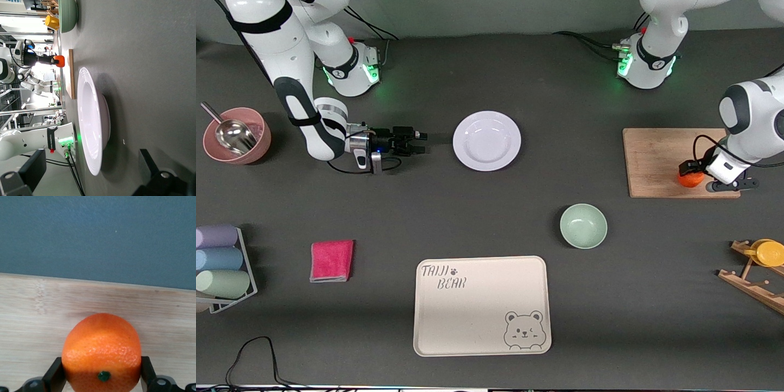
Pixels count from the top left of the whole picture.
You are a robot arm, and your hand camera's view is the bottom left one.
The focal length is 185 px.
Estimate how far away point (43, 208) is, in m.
0.166
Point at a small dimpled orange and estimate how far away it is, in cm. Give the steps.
Pixel: (102, 354)
Endpoints: (61, 356), (141, 356)
Size in the image = 141 - 61 = 80 px
Physical size: about 6.0 cm
Depth = focal length * physical size / size in the image = 185 * 6.0 / 80 = 13.9 cm
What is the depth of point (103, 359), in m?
0.129
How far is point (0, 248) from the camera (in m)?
0.174
